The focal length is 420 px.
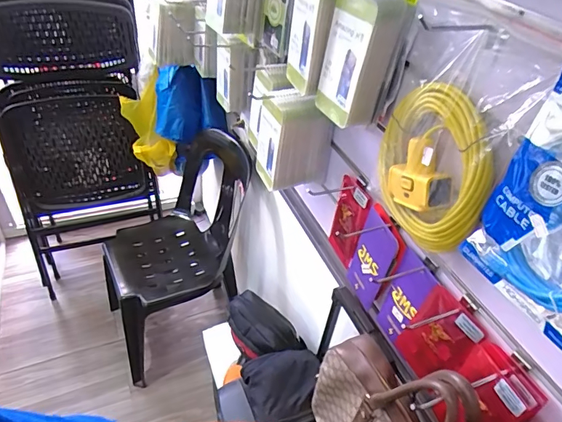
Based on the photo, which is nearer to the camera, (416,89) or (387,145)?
(416,89)

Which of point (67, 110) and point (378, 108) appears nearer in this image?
point (378, 108)

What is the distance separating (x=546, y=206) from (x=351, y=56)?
1.000ft

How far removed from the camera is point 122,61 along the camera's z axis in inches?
52.15

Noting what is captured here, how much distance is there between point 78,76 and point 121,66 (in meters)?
0.133

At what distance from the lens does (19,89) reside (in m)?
1.220

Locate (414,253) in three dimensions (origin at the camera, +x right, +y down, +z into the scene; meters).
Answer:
(0.193, 0.061, 0.605)

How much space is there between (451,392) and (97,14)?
49.90 inches

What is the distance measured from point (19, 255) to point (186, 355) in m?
0.818

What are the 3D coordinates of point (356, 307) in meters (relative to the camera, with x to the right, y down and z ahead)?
(0.138, 0.176, 0.766)

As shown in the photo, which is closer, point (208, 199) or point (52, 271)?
point (52, 271)

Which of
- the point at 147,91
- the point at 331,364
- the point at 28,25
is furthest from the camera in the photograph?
the point at 147,91

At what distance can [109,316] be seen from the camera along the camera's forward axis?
1613 mm

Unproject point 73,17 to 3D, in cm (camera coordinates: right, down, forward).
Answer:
(-58.7, -54.7, 118.3)

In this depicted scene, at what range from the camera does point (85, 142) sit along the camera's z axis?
139.5 centimetres

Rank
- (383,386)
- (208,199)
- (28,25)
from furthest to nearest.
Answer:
(208,199) > (28,25) > (383,386)

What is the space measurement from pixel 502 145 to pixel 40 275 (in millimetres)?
1702

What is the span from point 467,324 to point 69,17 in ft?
4.075

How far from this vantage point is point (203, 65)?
1.095 metres

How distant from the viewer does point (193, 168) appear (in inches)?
59.45

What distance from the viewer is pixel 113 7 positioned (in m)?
1.158

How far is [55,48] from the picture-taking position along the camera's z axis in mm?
1259

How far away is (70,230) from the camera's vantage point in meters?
1.592
